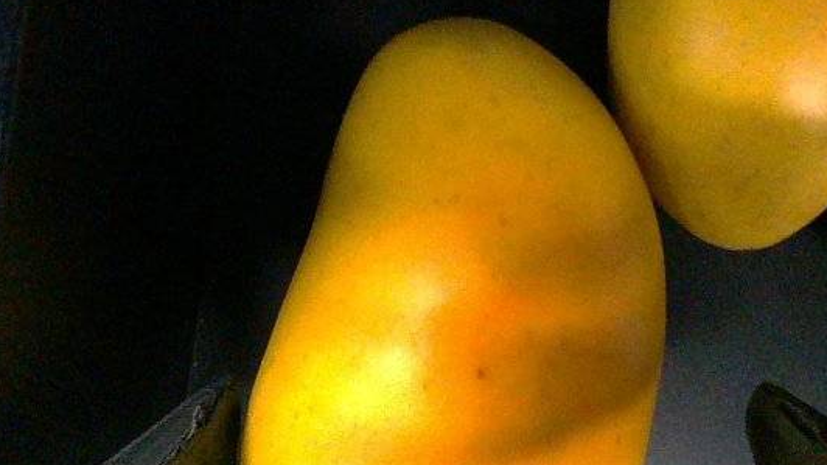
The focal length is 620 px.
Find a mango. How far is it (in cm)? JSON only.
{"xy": [451, 286], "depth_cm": 7.7}
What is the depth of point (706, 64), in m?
0.090
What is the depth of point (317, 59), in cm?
13.8
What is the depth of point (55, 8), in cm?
7.9
